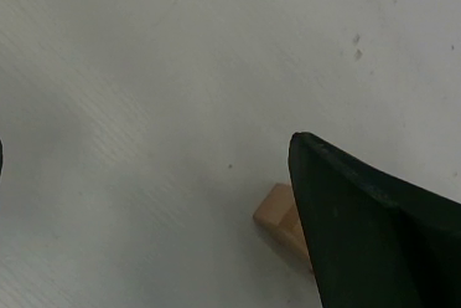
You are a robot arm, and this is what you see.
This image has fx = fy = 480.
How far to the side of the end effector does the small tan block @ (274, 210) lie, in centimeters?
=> Right: 7.5 centimeters
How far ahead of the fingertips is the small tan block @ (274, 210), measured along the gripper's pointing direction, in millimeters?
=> 62 millimeters
